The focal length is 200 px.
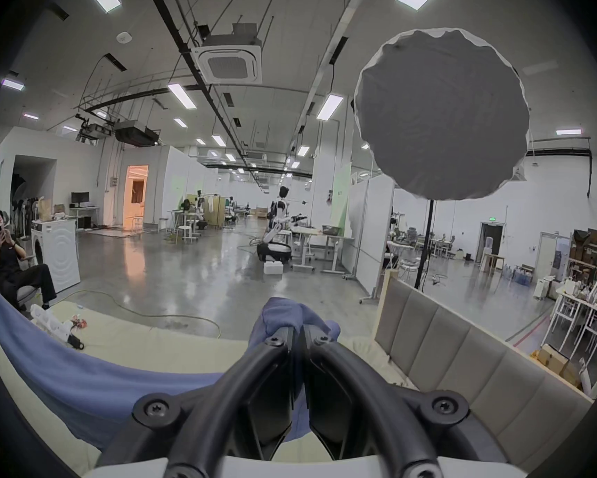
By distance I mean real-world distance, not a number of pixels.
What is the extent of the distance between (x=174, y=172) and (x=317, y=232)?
562.9cm

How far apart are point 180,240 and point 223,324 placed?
4142mm

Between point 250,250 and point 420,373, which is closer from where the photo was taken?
point 420,373

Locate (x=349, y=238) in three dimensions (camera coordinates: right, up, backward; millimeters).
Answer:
(925, 11, -3540)

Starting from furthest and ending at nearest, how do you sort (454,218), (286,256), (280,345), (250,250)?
1. (454,218)
2. (250,250)
3. (286,256)
4. (280,345)

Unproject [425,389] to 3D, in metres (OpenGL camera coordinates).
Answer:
(0.477, -0.569, -0.499)

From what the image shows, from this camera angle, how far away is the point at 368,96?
659 mm

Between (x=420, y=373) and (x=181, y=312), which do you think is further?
(x=181, y=312)

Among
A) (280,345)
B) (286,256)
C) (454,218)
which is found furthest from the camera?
(454,218)

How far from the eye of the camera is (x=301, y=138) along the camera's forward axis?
6363 mm

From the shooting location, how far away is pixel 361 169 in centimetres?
650.1

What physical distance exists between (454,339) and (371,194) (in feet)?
9.144

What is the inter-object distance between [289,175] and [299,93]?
9.454 ft

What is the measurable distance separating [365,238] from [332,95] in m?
2.720

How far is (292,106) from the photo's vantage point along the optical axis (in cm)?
565.3

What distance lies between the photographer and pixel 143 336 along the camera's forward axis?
673 mm

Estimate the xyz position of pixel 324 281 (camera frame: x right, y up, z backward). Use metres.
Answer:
(0.431, -0.707, -3.183)

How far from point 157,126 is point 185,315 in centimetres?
686.1

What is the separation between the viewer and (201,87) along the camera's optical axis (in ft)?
10.028

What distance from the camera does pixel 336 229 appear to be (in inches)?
142.82

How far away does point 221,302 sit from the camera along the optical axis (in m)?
2.093

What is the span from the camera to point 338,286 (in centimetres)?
302.5

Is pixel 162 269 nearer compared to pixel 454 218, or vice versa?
pixel 162 269
